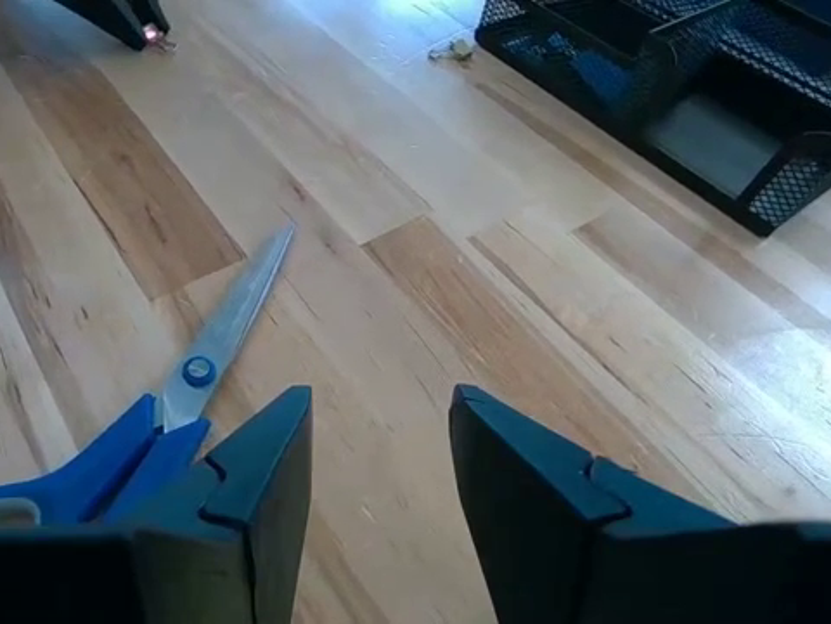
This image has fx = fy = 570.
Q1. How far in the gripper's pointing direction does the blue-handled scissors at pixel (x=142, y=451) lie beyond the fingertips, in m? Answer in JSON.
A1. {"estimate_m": 0.053}

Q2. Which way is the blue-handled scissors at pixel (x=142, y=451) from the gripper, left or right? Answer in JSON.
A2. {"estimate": "left"}

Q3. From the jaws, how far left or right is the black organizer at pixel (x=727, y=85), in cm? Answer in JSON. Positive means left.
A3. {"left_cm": -22.6}

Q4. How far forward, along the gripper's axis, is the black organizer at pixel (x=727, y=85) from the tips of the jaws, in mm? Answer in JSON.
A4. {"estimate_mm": 271}

